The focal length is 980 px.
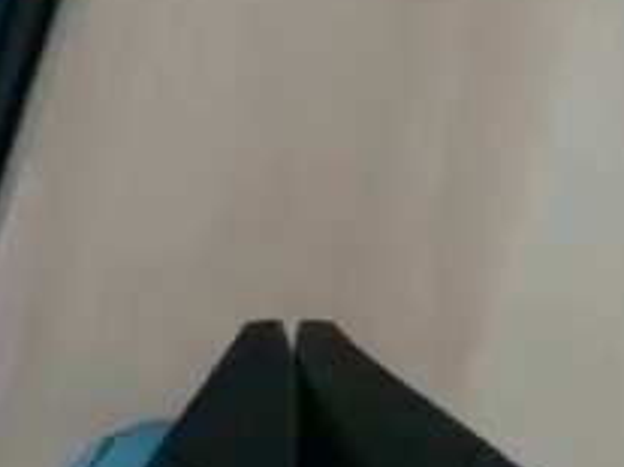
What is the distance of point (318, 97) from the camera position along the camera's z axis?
0.224 m

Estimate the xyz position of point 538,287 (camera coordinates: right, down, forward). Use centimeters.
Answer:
(4.9, 1.2, 22.5)

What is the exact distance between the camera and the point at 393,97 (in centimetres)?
22.4

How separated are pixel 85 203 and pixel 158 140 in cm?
2.3

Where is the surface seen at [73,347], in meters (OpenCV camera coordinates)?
(-0.056, 0.027, 0.225)

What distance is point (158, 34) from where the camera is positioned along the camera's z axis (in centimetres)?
22.3

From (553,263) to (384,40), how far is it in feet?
0.204

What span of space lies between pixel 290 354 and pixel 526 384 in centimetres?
14.3

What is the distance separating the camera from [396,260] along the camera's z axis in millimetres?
225

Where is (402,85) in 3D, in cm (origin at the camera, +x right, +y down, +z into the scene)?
(2.0, -3.3, 22.4)

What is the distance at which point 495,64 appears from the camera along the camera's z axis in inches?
8.80

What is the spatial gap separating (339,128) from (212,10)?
0.040 metres

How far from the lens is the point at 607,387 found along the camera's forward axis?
8.89 inches

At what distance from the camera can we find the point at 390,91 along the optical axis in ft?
0.734

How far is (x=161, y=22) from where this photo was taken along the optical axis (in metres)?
0.223

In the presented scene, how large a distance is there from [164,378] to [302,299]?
37 millimetres

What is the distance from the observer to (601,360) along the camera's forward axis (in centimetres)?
22.6

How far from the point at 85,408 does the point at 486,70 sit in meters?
0.120
